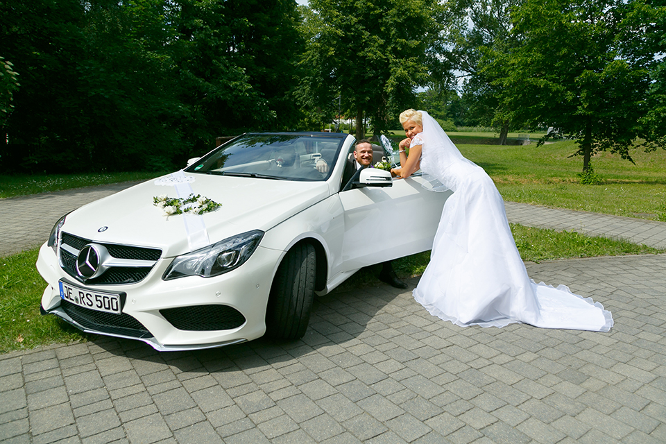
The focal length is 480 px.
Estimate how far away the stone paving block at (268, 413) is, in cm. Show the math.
Opposite edges: (251, 420), (281, 409)
Physical size ≈ 18.4 cm
Size in pixels = sqrt((281 - 251)^2 + (420 - 409)^2) = 32 px
Depth = focal length * physical size / size in pixels = 480 * 18.4 / 32 = 276.0 cm
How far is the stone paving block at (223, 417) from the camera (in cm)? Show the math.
Opposite edges: (208, 420), (241, 409)
Physical size ≈ 19.7 cm
Size in pixels = sqrt((241 - 208)^2 + (420 - 409)^2) = 35 px
Depth = focal length * physical size / size in pixels = 480 * 19.7 / 35 = 270.2 cm
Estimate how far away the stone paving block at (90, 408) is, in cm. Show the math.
Opposite edges: (74, 415), (113, 405)
Physical size ≈ 23.5 cm
Size in pixels = sqrt((113 - 74)^2 + (415 - 405)^2) = 40 px
Depth = focal length * physical size / size in pixels = 480 * 23.5 / 40 = 282.0 cm
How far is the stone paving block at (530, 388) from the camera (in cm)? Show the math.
Opposite edges: (512, 385), (553, 391)
Physical size ≈ 27.2 cm
Size in pixels = sqrt((553 - 512)^2 + (391 - 385)^2) = 41 px
Depth = focal length * physical size / size in pixels = 480 * 27.2 / 41 = 318.4 cm
